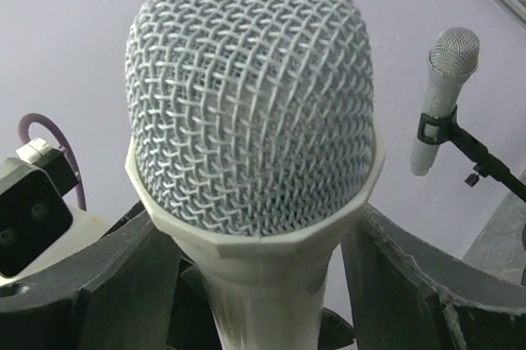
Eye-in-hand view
- estimated depth of the white microphone at (256, 155): 7.9 cm
